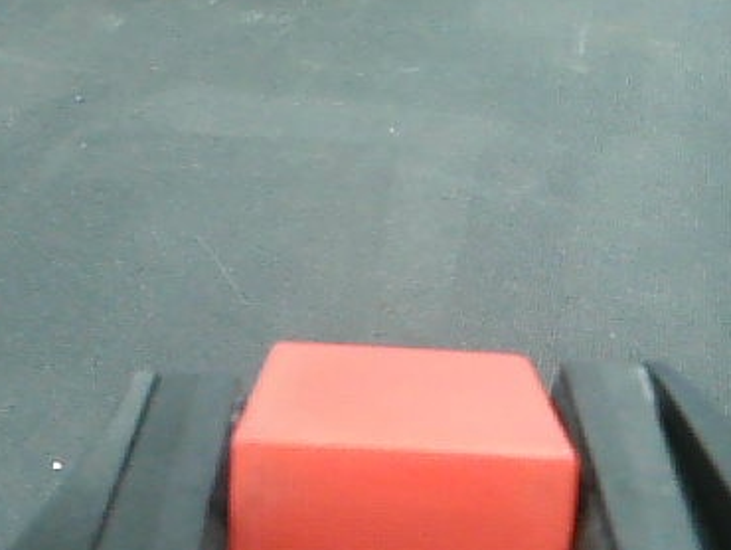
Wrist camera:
<question>Tell me which of pixel (230, 143) and pixel (641, 438) is more distant from the lens.</question>
<answer>Pixel (230, 143)</answer>
<question>How far away from the viewer does pixel (506, 519) sit?</question>
<answer>Roughly 93 millimeters</answer>
<question>Please tell me the depth of pixel (718, 323) as seen from the camera.</question>
<answer>Roughly 521 millimeters</answer>
<question>So how far away from us is pixel (718, 487) in this picture?</question>
<answer>Roughly 86 millimeters</answer>
<question>need distance pixel (281, 80) to pixel (257, 175)</question>
<answer>Roughly 134 millimeters</answer>
<question>what depth is pixel (257, 175) at</question>
<answer>Roughly 633 millimeters</answer>
